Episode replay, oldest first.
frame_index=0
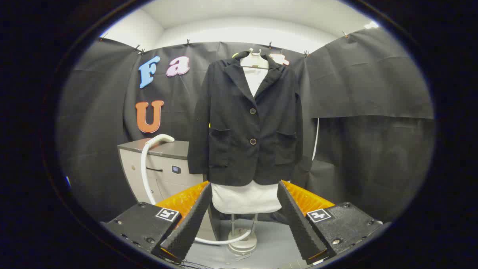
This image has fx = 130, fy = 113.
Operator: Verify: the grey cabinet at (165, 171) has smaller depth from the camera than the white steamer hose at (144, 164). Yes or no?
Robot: No.
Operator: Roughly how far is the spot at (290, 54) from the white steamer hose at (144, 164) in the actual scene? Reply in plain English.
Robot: Close to 1.484 m.
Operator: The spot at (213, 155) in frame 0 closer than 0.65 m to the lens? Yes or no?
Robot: Yes.
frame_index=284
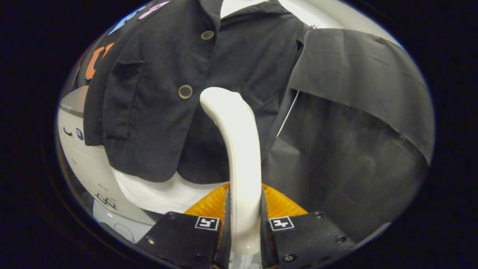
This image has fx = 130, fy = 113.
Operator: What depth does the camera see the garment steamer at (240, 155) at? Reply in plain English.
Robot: I'd say 0.123 m.
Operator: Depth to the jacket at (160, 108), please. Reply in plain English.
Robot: 0.176 m from the camera.
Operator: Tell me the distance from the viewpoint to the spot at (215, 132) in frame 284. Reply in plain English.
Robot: The depth is 0.224 m.
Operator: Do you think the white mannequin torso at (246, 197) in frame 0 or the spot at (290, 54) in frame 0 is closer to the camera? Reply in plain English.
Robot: The white mannequin torso at (246, 197) in frame 0.
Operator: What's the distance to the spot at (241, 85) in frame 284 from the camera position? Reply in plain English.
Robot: 0.210 m.
